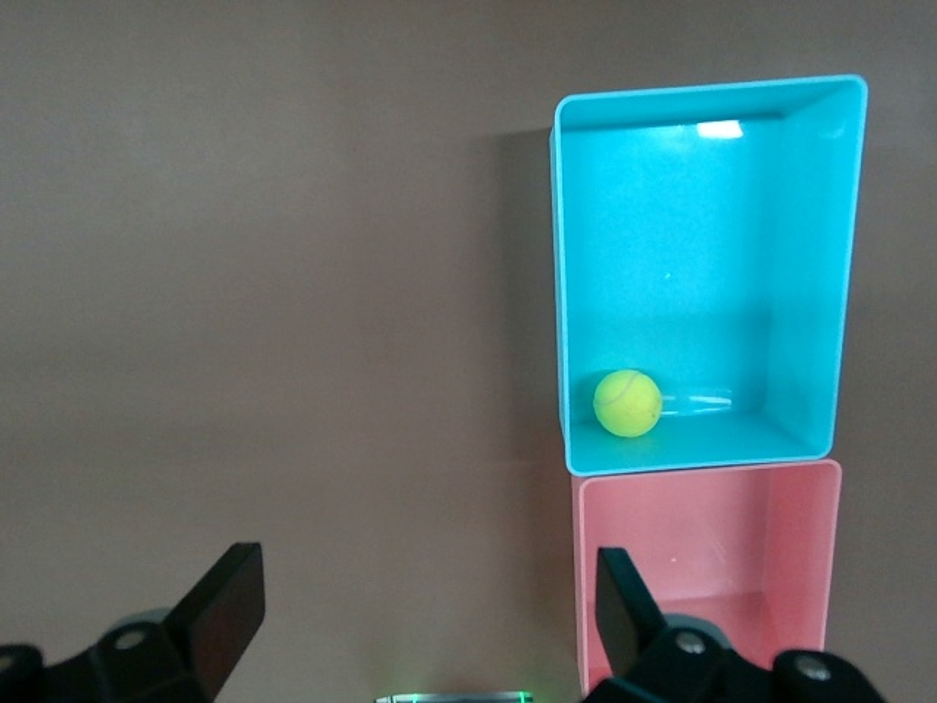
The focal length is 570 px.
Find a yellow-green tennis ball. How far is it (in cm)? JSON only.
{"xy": [625, 402], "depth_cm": 55.3}
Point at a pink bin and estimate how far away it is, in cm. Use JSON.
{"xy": [729, 545], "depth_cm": 62.8}
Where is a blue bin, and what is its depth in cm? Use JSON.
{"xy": [704, 201], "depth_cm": 54.5}
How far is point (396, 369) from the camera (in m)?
0.584
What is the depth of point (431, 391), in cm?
59.0
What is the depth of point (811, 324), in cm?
51.3
